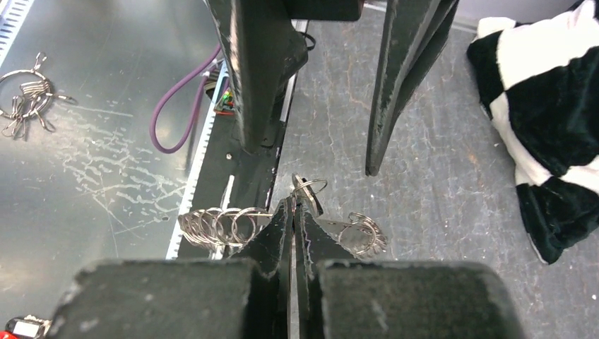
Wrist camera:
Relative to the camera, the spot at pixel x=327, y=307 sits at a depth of 0.032 metres.
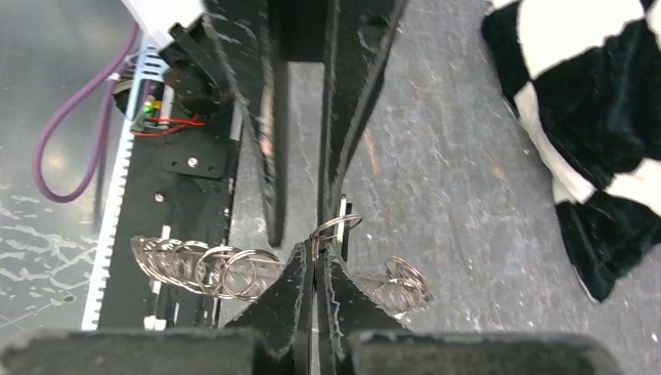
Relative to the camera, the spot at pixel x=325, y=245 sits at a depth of 0.139 metres.
